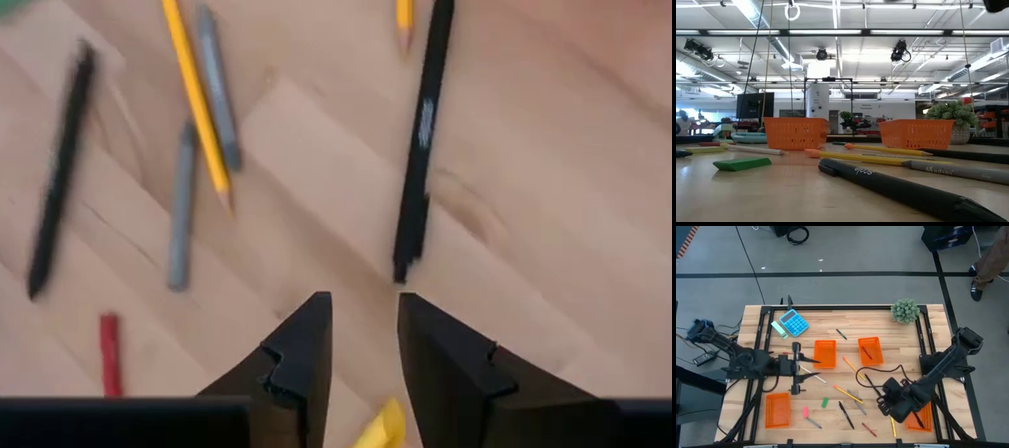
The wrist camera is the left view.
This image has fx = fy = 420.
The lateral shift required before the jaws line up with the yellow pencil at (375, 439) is 9 millimetres right.
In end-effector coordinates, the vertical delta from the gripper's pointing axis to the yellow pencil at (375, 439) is 96 millimetres down.
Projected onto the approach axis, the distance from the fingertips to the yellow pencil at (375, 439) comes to 50 millimetres.
